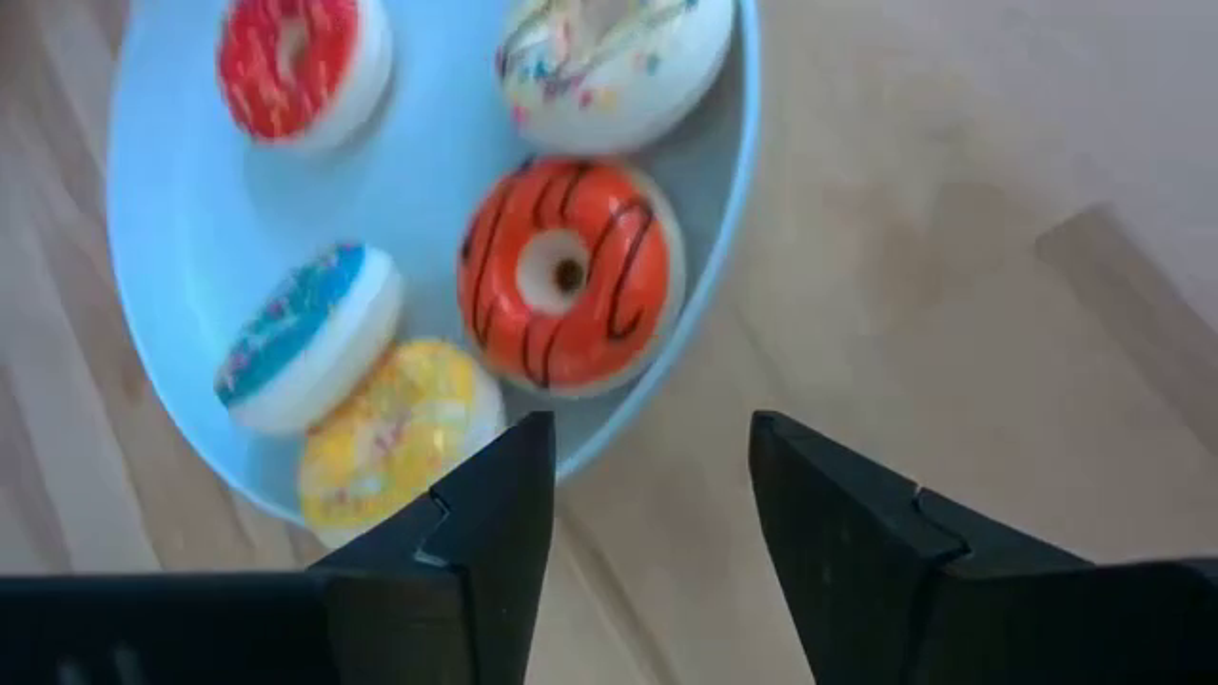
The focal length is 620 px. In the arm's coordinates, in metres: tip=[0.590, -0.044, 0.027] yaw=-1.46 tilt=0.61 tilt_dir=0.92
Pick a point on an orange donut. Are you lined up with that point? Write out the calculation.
Orange donut: pixel (566, 271)
Going straight down, the gripper lands at: (710, 434)
Offset right in the picture ≈ -0.025 m
Offset up in the picture ≈ 0.034 m
Picture right, in the arm's axes = (cos(yaw), sin(yaw)) = (cos(-1.46), sin(-1.46)) = (0.111, -0.994)
Picture up, in the arm's axes = (-sin(yaw), cos(yaw)) = (0.994, 0.111)
Move = offset right · picture right + offset up · picture up = -0.025 · (0.111, -0.994) + 0.034 · (0.994, 0.111) = (0.031, 0.029) m
Goal = tip + move = (0.590, -0.044) + (0.031, 0.029) = (0.621, -0.015) m
Distance to move = √(0.031² + 0.029²) = 0.042 m
Lined up (within 0.02 m)? 0.042 ≥ 0.02, so no
